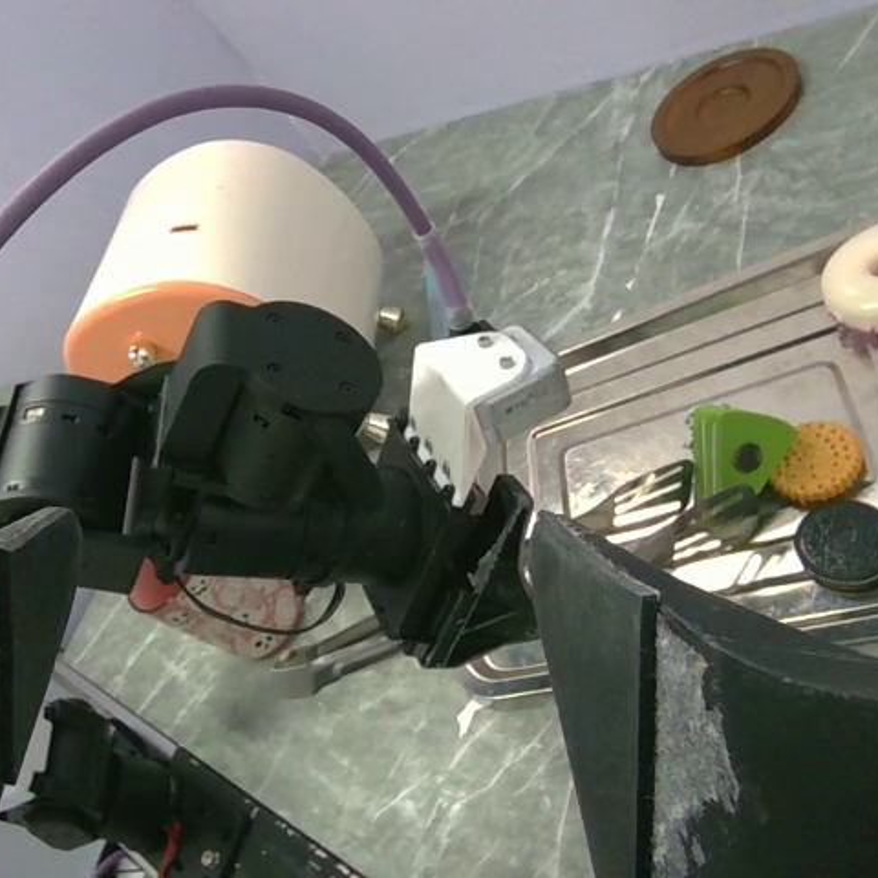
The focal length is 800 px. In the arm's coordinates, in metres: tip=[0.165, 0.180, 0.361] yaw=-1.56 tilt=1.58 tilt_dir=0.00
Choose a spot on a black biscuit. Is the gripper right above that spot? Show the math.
Black biscuit: pixel (851, 542)
Going straight down, the gripper lands at: (805, 872)
Gap right in the image ≈ 0.077 m
Gap up in the image ≈ 0.139 m
Image right, in the arm's axes = (cos(yaw), sin(yaw)) = (cos(-1.56), sin(-1.56)) = (0.011, -1.000)
Image up, in the arm's axes = (-sin(yaw), cos(yaw)) = (1.000, 0.011)
Move = gap right × image right + gap up × image up = 0.077 × (0.011, -1.000) + 0.139 × (1.000, 0.011) = (0.140, -0.075) m
Target = tip + move = (0.165, 0.180) + (0.140, -0.075) = (0.305, 0.105) m
Distance to move = √(0.140² + (-0.075)²) = 0.159 m
Lined up (within 0.02 m)? 0.159 ≥ 0.02, so no
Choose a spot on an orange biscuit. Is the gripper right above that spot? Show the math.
Orange biscuit: pixel (816, 460)
Going straight down, the gripper lands at: (805, 872)
Gap right in the image ≈ 0.080 m
Gap up in the image ≈ 0.191 m
Image right, in the arm's axes = (cos(yaw), sin(yaw)) = (cos(-1.56), sin(-1.56)) = (0.011, -1.000)
Image up, in the arm's axes = (-sin(yaw), cos(yaw)) = (1.000, 0.011)
Move = gap right × image right + gap up × image up = 0.080 × (0.011, -1.000) + 0.191 × (1.000, 0.011) = (0.192, -0.078) m
Target = tip + move = (0.165, 0.180) + (0.192, -0.078) = (0.357, 0.102) m
Distance to move = √(0.192² + (-0.078)²) = 0.207 m
Lined up (within 0.02 m)? 0.207 ≥ 0.02, so no
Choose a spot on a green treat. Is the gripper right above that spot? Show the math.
Green treat: pixel (739, 445)
Going straight down, the gripper lands at: (805, 872)
Gap right in the image ≈ 0.049 m (measured parallel to the ground, though from here the point appears left of the landing spot)
Gap up in the image ≈ 0.199 m
Image right, in the arm's axes = (cos(yaw), sin(yaw)) = (cos(-1.56), sin(-1.56)) = (0.011, -1.000)
Image up, in the arm's axes = (-sin(yaw), cos(yaw)) = (1.000, 0.011)
Move = gap right × image right + gap up × image up = 0.049 × (0.011, -1.000) + 0.199 × (1.000, 0.011) = (0.200, -0.047) m
Target = tip + move = (0.165, 0.180) + (0.200, -0.047) = (0.365, 0.133) m
Distance to move = √(0.200² + (-0.047)²) = 0.205 m
Lined up (within 0.02 m)? 0.205 ≥ 0.02, so no
